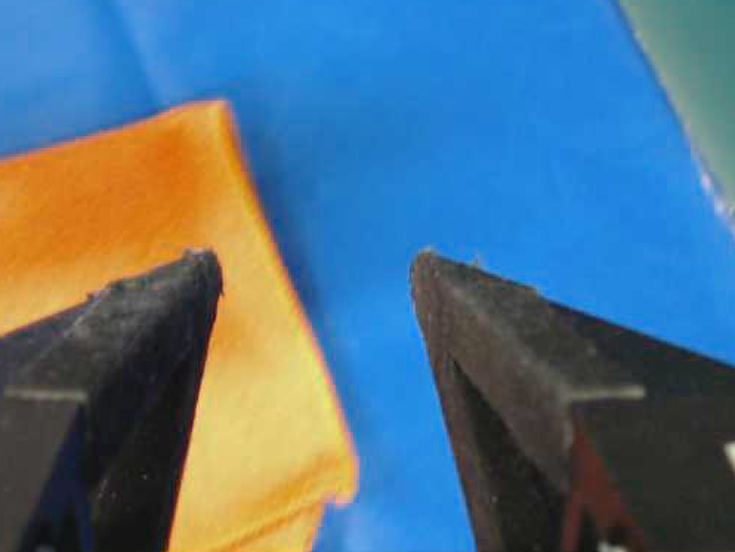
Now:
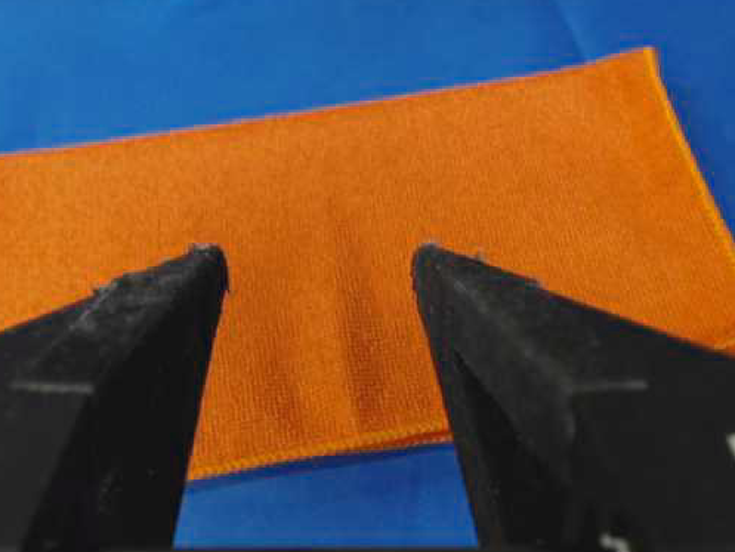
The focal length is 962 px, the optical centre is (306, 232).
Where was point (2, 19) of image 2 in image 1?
out of view
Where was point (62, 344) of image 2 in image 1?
on the gripper
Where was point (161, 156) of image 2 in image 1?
out of view
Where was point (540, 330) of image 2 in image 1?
on the gripper
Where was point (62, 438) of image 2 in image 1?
on the gripper
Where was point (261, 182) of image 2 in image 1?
out of view
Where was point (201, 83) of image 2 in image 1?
out of view
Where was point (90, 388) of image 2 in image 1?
on the gripper
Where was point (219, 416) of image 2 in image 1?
out of view
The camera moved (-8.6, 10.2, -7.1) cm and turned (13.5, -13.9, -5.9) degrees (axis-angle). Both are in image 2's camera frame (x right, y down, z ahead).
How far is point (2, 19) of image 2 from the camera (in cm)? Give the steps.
In image 1: out of view, so can't triangulate
Estimated depth ≈ 45.8 cm
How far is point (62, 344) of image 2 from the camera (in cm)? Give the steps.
In image 1: it moves with the camera, so can't triangulate
Estimated depth ≈ 11.2 cm
